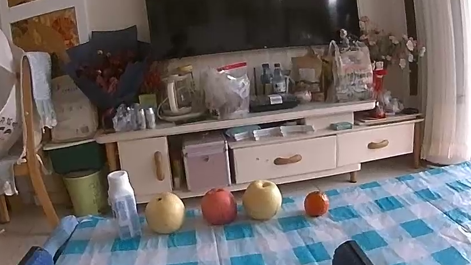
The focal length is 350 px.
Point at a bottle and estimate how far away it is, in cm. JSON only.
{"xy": [123, 203], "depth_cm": 66.2}
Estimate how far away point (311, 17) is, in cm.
179.6
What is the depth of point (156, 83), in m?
1.802
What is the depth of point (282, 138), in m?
1.699
